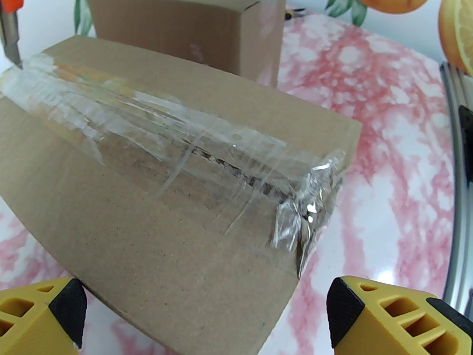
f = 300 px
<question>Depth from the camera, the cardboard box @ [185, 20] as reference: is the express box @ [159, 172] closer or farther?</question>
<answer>Closer</answer>
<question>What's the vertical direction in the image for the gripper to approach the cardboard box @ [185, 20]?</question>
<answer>Up</answer>
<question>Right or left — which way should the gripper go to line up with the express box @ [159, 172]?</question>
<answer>Left</answer>
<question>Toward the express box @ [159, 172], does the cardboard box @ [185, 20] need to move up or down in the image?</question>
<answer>Down</answer>
